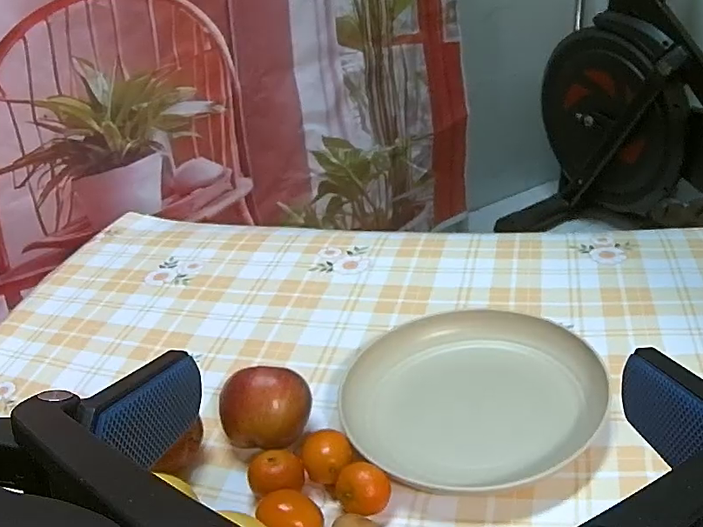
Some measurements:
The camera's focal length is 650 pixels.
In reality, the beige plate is 19 centimetres wide.
